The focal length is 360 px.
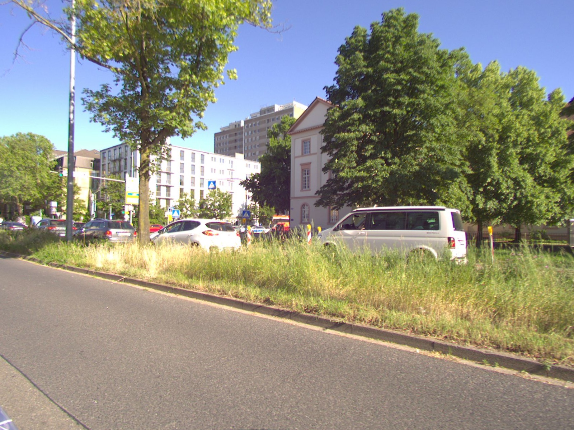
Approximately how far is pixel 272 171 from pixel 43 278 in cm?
3719

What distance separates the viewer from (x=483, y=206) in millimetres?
35660

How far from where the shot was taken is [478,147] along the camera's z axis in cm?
3919

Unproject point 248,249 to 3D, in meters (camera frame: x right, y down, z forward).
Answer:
(-0.80, 0.69, 7.26)

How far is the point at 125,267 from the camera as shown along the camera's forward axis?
918 centimetres

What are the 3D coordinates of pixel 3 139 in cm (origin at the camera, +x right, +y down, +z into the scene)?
(-6245, -1617, 7425)

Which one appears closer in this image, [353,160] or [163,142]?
[163,142]

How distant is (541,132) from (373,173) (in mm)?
25310

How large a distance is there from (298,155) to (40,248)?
3316cm

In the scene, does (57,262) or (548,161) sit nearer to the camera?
(57,262)

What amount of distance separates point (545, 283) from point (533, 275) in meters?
0.21

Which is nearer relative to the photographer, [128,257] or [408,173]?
[128,257]

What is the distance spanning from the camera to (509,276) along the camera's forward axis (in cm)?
501

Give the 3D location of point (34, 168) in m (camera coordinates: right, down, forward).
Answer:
(-54.45, -9.83, 73.30)

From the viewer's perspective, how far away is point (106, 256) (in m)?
10.6

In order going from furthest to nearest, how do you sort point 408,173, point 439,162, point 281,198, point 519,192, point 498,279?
1. point 281,198
2. point 519,192
3. point 439,162
4. point 408,173
5. point 498,279

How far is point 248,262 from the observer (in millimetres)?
6879

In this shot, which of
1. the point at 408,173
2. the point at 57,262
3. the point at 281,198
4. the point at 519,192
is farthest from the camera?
the point at 281,198

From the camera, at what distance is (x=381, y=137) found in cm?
2461

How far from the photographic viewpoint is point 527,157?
126 ft

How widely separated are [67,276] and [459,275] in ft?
31.4

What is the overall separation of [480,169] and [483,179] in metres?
1.05

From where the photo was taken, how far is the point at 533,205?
3410cm
